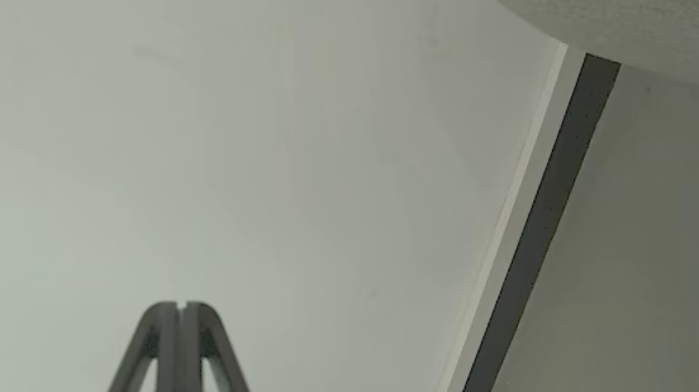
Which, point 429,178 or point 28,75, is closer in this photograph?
point 28,75

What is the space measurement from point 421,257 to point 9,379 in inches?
19.98

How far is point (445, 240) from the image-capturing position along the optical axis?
2.468ft

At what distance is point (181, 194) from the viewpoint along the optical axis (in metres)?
0.640

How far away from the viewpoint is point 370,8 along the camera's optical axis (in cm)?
63.9

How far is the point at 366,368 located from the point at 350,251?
16.8 cm

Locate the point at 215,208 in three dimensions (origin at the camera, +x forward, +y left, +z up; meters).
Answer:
(0.656, 0.142, -0.011)

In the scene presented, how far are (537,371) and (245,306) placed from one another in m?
0.363

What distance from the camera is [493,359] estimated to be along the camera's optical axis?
0.829 metres

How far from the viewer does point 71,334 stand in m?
0.653

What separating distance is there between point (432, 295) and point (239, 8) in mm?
396

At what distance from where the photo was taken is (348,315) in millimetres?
751

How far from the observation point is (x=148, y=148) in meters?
0.614

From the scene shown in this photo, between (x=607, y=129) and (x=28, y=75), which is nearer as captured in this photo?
(x=28, y=75)

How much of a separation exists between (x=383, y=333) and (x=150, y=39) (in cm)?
43.3

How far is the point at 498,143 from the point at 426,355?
0.270 metres

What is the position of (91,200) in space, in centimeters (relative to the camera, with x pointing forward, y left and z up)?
(61.2, 26.6, 0.0)

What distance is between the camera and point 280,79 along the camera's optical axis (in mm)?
634

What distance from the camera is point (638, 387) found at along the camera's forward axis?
662 millimetres

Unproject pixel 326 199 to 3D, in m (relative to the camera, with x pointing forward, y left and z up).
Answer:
(0.690, 0.027, -0.003)
